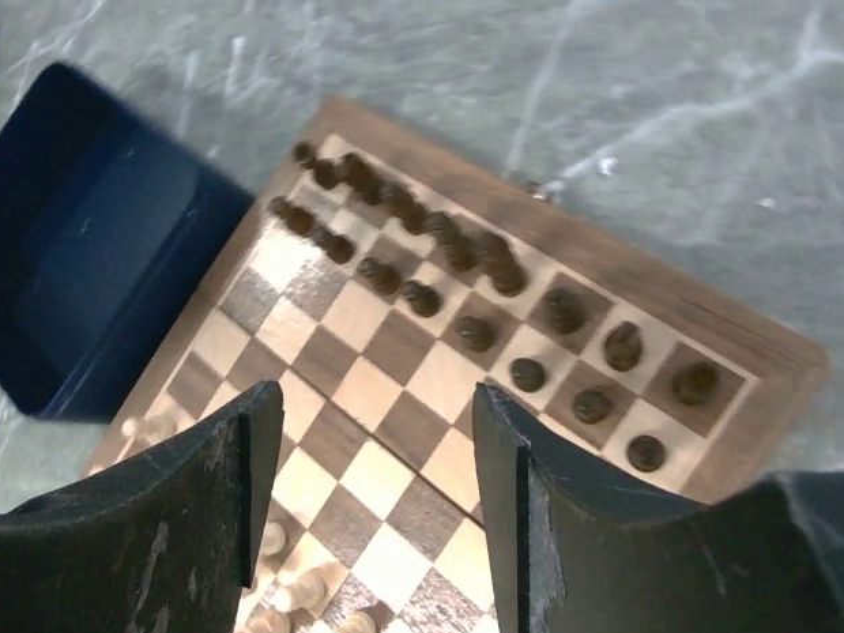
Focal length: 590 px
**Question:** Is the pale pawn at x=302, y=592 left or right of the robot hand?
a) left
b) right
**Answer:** a) left

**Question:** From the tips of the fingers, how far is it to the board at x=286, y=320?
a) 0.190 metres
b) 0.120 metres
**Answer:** a) 0.190 metres

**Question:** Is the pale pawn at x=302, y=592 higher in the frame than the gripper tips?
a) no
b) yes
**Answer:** a) no

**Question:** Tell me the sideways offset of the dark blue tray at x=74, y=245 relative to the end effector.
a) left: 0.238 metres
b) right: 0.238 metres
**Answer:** a) left: 0.238 metres

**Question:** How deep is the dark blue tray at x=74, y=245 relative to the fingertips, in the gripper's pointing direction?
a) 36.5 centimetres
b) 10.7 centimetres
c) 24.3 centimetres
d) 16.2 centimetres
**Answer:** c) 24.3 centimetres

